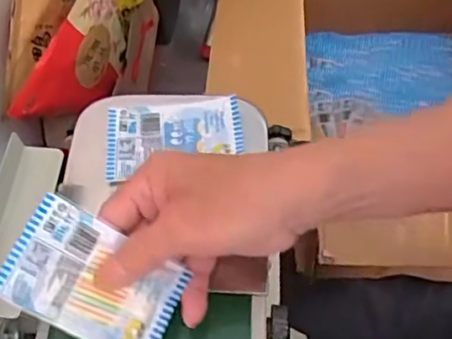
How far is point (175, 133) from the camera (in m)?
0.443
